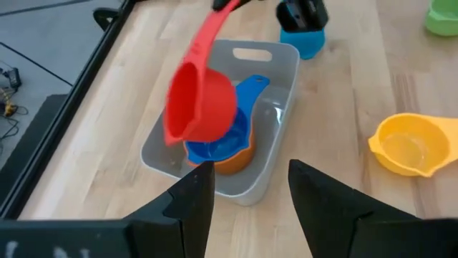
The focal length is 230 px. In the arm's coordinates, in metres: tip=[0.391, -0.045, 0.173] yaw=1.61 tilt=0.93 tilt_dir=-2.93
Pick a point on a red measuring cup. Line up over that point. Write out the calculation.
Red measuring cup: pixel (204, 104)
Spot straight below the gripper: (276, 231)
Gap right in the picture ≈ -0.041 m
Gap up in the picture ≈ 0.078 m
Picture right, in the arm's axes = (cos(yaw), sin(yaw)) = (cos(1.61), sin(1.61)) = (-0.039, 0.999)
Picture up, in the arm's axes = (-sin(yaw), cos(yaw)) = (-0.999, -0.039)
Move = gap right * picture right + gap up * picture up = -0.041 * (-0.039, 0.999) + 0.078 * (-0.999, -0.039) = (-0.076, -0.044) m
New position = tip + move = (0.391, -0.045) + (-0.076, -0.044) = (0.315, -0.089) m
Distance to move = sqrt((-0.076)^2 + (-0.044)^2) = 0.088 m
Lined up already (within 0.02 m)? 0.088 >= 0.02, so no
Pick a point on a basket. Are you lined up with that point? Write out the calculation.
Basket: pixel (282, 61)
Spot straight below the gripper: (276, 231)
Gap right in the picture ≈ 0.031 m
Gap up in the picture ≈ 0.188 m
Picture right, in the arm's axes = (cos(yaw), sin(yaw)) = (cos(1.61), sin(1.61)) = (-0.039, 0.999)
Picture up, in the arm's axes = (-sin(yaw), cos(yaw)) = (-0.999, -0.039)
Move = gap right * picture right + gap up * picture up = 0.031 * (-0.039, 0.999) + 0.188 * (-0.999, -0.039) = (-0.189, 0.024) m
New position = tip + move = (0.391, -0.045) + (-0.189, 0.024) = (0.202, -0.021) m
Distance to move = sqrt((-0.189)^2 + 0.024^2) = 0.191 m
Lined up (within 0.02 m)? 0.191 >= 0.02, so no
